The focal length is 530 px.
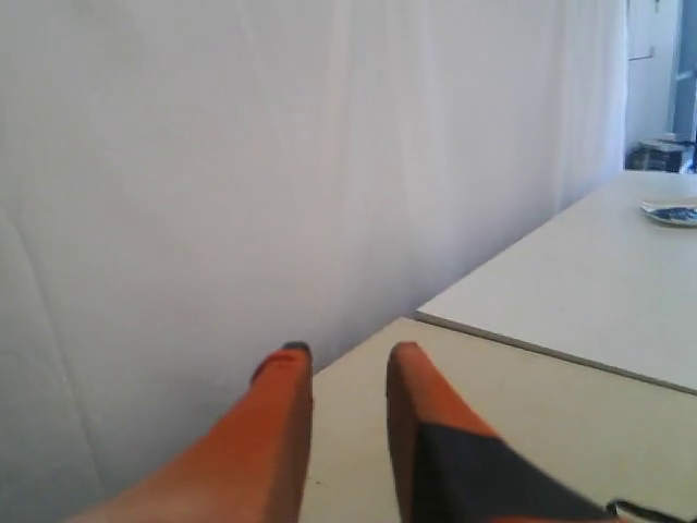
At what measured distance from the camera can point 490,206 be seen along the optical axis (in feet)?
4.49

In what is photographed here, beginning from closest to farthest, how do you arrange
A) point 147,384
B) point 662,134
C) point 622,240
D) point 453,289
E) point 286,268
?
point 147,384
point 286,268
point 453,289
point 622,240
point 662,134

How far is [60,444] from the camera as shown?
2.264ft

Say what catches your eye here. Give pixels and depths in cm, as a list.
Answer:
- small blue-patterned dish [672,211]: 147.5 cm

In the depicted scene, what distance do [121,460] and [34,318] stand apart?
24.6 cm

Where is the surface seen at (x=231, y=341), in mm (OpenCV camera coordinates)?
(-185, 167, 857)

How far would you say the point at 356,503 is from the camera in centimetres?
61.0

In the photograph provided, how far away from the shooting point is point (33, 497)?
26.48 inches

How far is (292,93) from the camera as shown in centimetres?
83.8

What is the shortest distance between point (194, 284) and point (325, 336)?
0.32 meters

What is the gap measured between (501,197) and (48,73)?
1.09m

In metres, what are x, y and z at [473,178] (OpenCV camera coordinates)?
(0.302, -0.141, 1.285)

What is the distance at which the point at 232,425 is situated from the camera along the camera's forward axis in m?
0.08

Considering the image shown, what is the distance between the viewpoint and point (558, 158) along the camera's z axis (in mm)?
1591

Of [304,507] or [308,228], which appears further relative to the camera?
[308,228]

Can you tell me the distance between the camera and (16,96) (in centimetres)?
58.5

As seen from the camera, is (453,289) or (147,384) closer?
(147,384)

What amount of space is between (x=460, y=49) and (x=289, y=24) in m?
0.49
